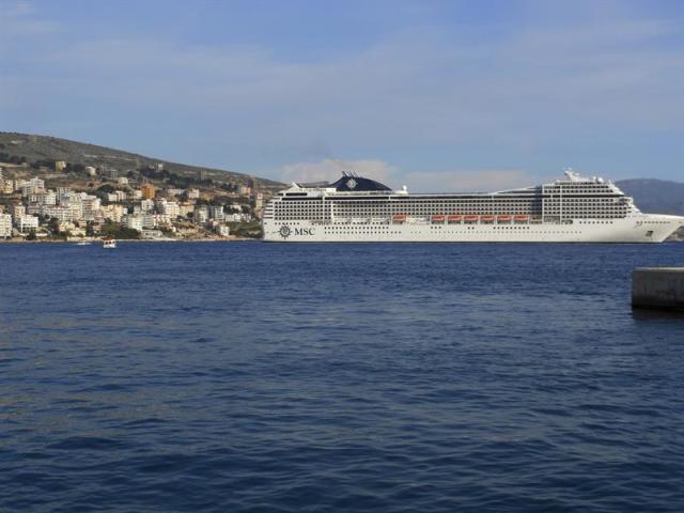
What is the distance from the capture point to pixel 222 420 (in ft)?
45.9

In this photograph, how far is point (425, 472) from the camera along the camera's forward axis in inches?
437

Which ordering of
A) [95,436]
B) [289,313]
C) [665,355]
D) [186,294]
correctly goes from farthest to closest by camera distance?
[186,294]
[289,313]
[665,355]
[95,436]

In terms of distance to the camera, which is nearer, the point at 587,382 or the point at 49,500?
the point at 49,500

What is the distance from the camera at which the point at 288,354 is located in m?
21.0

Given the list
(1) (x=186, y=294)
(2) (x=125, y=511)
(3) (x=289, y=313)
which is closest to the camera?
(2) (x=125, y=511)

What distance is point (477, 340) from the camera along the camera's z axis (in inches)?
920

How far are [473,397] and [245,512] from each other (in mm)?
6880

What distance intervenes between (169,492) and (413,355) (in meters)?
11.0

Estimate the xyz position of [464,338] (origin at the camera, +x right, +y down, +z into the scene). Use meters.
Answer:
(3.46, 2.31, 23.83)

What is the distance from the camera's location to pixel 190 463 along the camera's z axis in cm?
1155

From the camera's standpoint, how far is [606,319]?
94.7ft

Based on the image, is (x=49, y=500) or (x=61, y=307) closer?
(x=49, y=500)

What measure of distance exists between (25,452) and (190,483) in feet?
9.97

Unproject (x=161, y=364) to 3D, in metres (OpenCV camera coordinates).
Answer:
(-4.18, 2.52, 19.56)

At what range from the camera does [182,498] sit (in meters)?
10.2

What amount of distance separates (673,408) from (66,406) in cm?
1078

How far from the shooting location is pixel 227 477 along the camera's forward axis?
11.0 metres

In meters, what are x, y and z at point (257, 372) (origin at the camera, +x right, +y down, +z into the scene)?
(-1.85, 2.53, 18.36)

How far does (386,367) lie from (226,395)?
4.41m

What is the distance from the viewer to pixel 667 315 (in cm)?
2884

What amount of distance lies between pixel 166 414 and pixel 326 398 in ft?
9.64

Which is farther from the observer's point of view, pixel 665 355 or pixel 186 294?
pixel 186 294
